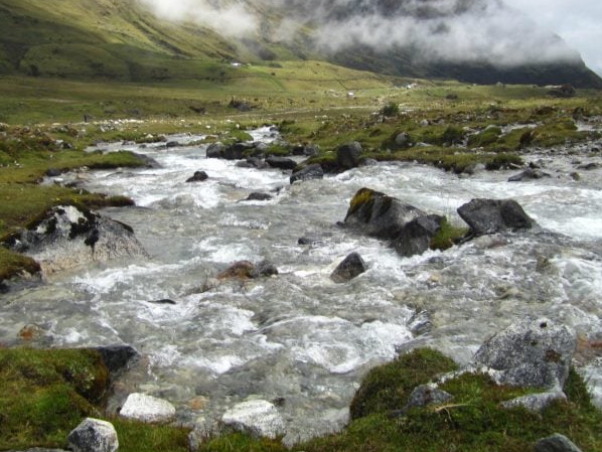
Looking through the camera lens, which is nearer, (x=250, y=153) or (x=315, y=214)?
(x=315, y=214)

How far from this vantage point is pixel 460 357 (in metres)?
16.6

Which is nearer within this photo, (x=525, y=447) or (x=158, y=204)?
(x=525, y=447)

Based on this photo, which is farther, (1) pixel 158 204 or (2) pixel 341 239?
(1) pixel 158 204

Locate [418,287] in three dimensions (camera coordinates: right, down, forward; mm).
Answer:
(4736, 2455, 23489)

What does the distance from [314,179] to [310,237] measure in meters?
17.8

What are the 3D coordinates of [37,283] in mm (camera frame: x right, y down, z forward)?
(-11359, 2469, 23814)

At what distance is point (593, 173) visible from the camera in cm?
4384

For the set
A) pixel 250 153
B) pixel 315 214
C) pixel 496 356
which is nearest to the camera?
pixel 496 356

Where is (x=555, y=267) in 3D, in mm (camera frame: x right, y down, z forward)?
(10690, 1684, 24669)

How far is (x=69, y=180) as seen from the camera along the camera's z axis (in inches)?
1963

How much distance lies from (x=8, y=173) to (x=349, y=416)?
4446 centimetres

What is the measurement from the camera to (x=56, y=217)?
27.7 m

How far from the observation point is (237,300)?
22560 millimetres

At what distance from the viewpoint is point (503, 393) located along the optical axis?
1152cm

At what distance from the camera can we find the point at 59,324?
2000cm

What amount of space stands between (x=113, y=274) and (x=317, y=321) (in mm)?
10813

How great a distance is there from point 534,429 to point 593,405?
7.84 feet

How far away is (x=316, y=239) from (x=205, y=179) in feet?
71.2

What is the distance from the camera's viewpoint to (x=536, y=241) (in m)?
28.4

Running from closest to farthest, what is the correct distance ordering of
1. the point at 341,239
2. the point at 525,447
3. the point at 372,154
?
1. the point at 525,447
2. the point at 341,239
3. the point at 372,154

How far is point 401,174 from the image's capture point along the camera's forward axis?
49540mm

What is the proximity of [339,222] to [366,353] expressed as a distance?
56.6 feet
